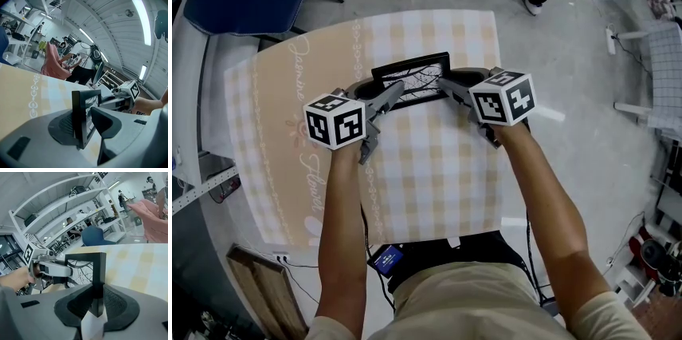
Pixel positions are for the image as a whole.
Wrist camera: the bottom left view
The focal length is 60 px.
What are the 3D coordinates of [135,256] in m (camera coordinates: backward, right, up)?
(-0.131, 0.137, -0.001)

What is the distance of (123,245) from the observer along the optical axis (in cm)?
19.5

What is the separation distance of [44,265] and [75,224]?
111.0 centimetres

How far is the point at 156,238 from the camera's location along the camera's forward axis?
1.526ft

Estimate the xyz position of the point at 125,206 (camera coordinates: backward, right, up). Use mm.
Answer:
(-3188, 2886, 3728)

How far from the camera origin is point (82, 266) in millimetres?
149

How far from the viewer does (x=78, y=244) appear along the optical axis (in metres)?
1.386

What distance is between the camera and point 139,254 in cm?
12.5

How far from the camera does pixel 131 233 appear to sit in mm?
1528

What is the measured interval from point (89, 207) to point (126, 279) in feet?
16.504

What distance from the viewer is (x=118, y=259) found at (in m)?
0.167

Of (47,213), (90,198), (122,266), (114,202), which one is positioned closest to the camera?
(122,266)

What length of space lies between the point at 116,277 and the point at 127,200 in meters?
5.696

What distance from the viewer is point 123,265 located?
5.56 inches

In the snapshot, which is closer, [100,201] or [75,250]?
[75,250]

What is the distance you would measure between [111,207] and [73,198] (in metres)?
4.542

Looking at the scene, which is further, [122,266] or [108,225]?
[108,225]
